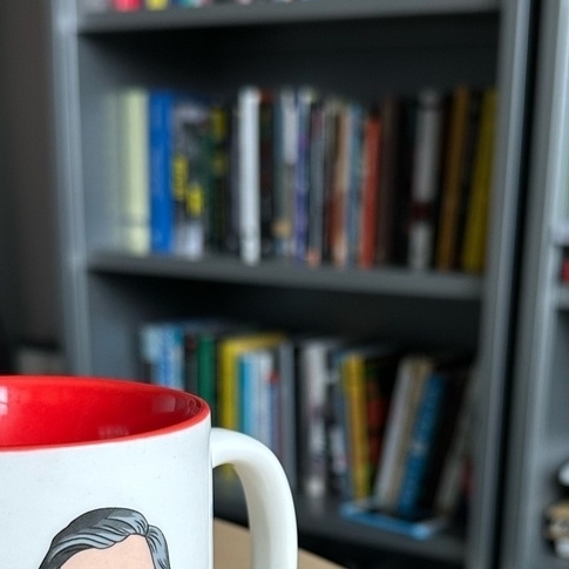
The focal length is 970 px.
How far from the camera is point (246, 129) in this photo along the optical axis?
60.6 inches

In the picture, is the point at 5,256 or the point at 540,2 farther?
the point at 5,256

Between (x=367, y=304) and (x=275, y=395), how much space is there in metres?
0.29

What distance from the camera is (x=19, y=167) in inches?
84.0

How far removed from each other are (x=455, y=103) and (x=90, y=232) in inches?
24.8

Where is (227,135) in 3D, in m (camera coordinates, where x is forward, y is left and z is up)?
(1.58, 0.09, 0.24)

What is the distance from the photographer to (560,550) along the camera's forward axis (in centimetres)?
130

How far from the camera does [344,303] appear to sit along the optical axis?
1.80 metres

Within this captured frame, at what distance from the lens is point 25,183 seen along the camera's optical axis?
84.0 inches

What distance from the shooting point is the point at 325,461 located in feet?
5.16

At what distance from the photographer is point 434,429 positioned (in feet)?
4.80

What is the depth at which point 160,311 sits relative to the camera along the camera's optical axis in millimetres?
1778

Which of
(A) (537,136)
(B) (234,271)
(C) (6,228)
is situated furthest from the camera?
(C) (6,228)

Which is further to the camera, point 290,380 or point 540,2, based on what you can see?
point 290,380

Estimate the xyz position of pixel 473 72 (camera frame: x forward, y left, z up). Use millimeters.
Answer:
(1617, -314, 351)

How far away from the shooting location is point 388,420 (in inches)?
59.9

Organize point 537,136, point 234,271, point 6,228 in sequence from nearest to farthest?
1. point 537,136
2. point 234,271
3. point 6,228

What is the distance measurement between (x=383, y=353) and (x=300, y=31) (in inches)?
23.9

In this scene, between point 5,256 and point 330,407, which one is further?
point 5,256

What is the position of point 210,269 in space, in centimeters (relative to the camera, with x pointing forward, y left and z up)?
(151, 11, 2)

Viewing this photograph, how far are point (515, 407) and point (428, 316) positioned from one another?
0.46m

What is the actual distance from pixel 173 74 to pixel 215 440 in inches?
58.0

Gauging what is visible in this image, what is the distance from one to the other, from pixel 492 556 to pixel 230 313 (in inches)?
30.5
